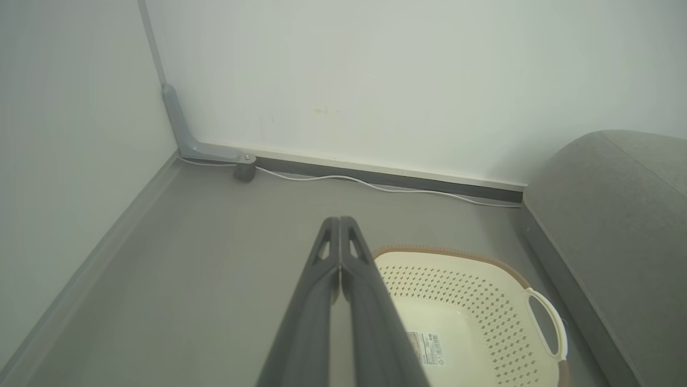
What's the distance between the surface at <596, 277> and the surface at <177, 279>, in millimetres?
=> Estimated: 805 mm.
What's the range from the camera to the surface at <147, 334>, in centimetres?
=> Its depth is about 44.3 cm.
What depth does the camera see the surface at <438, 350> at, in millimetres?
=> Roughly 476 mm.
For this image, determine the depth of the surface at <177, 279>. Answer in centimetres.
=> Roughly 52.0 cm from the viewpoint.
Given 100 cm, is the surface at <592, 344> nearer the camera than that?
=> Yes
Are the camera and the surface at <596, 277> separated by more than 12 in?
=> Yes
